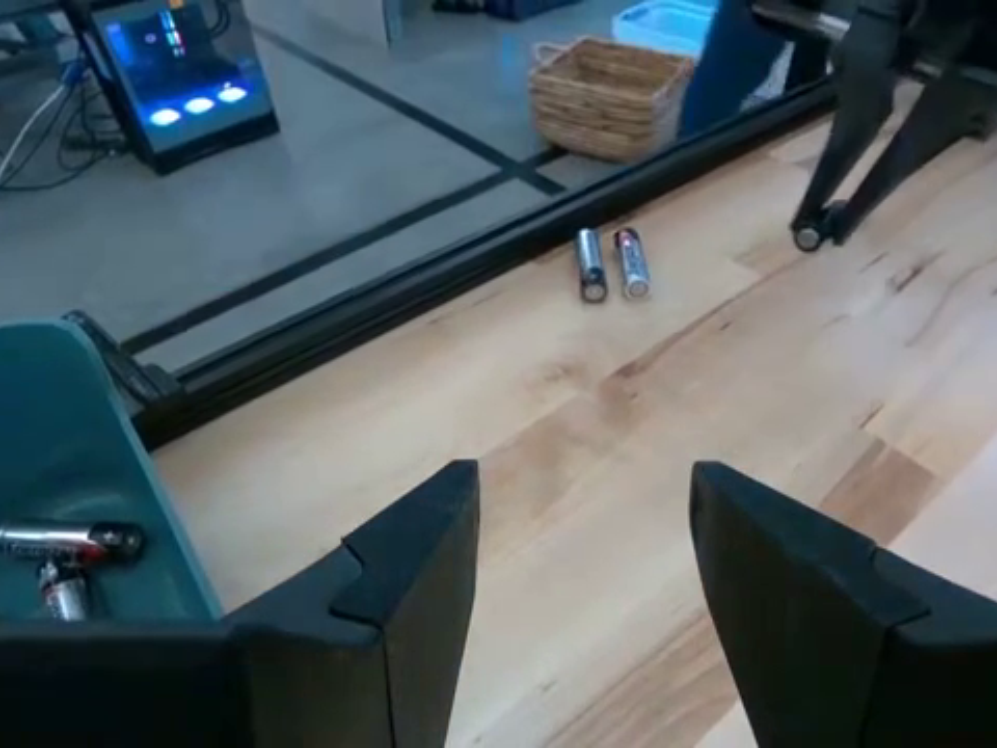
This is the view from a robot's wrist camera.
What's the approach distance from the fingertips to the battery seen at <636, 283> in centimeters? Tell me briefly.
Around 24.7 cm forward.

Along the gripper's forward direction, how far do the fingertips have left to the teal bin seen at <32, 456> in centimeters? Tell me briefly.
About 12.5 cm.

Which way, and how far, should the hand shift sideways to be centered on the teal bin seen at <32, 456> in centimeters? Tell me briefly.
Best guess: 19.4 cm left.

